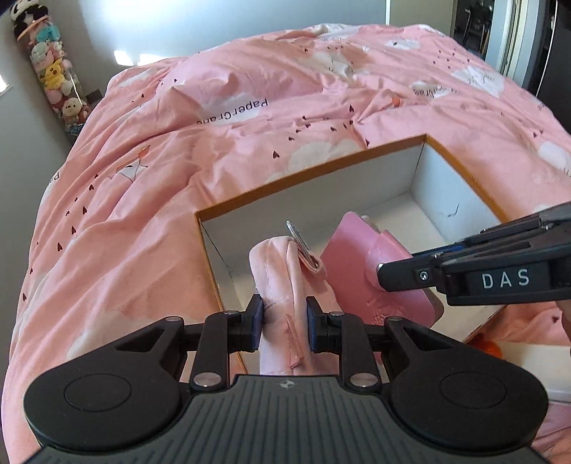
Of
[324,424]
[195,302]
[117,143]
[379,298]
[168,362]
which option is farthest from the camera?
[117,143]

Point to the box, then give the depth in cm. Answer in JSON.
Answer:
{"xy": [321, 178], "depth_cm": 27.8}

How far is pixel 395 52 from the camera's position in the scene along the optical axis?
0.755 m

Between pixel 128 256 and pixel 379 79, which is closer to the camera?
pixel 128 256

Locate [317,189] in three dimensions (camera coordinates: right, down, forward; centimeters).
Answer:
(3.4, -5.3, 28.9)

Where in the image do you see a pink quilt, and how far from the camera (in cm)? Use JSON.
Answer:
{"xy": [249, 106], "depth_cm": 57.3}

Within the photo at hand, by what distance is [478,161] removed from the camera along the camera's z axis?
298 mm

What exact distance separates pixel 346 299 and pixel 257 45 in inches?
25.56

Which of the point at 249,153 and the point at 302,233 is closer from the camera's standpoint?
the point at 302,233

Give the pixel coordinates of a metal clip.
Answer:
[298,237]

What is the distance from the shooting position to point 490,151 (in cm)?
29.1

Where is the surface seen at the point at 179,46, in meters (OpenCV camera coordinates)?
(-0.746, -1.334, 1.396)

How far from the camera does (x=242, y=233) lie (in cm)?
29.5

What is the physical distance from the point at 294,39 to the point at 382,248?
984 millimetres

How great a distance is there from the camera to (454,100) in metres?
0.462

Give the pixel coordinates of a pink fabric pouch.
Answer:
(281, 275)

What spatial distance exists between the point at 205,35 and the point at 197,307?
191.4cm

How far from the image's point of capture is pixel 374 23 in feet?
4.809

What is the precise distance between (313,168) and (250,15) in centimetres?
182.7

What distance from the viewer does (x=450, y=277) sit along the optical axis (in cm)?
9.3

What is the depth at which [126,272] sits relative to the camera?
0.777 ft
